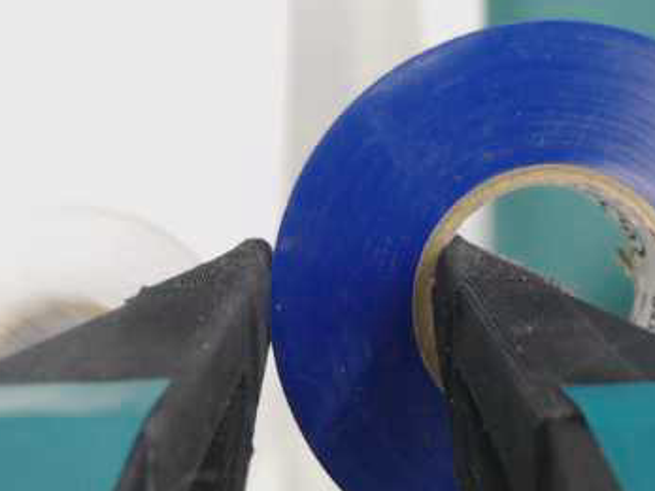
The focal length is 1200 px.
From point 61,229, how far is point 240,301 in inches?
4.42

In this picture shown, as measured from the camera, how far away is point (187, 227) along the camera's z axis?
256mm

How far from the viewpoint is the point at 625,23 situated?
0.258m

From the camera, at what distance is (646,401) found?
0.290 ft

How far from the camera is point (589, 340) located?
4.24 inches

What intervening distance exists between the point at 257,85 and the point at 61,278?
0.060 meters

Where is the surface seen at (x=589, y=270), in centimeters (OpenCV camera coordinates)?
(5.4, 0.5, 25.0)

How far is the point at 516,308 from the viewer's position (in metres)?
0.119

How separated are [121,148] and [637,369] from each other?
0.178 metres

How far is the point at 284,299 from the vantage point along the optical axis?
151 mm

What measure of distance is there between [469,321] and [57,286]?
134 millimetres

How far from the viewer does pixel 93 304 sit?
23.7cm

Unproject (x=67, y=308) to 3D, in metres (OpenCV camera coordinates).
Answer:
(-0.052, 0.013, 0.238)

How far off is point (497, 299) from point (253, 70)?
0.149m

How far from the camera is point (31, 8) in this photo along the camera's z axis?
26.6 centimetres

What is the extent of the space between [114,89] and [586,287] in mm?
110

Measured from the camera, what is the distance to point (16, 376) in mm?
107

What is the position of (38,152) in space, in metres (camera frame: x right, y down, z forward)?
(-0.063, -0.020, 0.261)
